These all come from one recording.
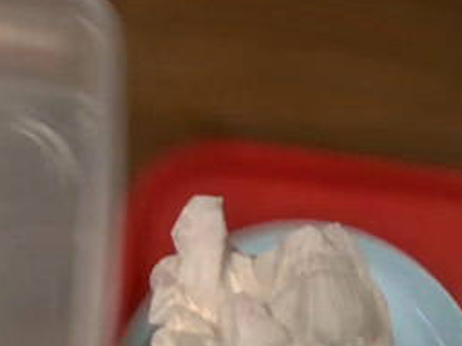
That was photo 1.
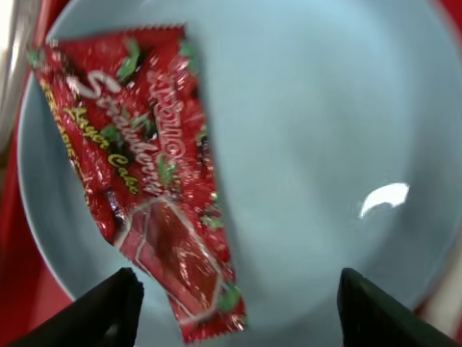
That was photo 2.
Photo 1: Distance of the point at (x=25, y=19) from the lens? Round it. 12 inches
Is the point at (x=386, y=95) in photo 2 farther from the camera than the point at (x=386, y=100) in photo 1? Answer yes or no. no
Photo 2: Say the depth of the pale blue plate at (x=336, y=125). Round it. 6 inches
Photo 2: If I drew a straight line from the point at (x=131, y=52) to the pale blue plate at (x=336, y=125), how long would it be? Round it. 4 inches
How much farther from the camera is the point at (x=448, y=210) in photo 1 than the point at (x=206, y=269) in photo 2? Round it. 7 inches
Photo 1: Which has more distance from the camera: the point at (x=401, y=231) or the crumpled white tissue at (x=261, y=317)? the point at (x=401, y=231)
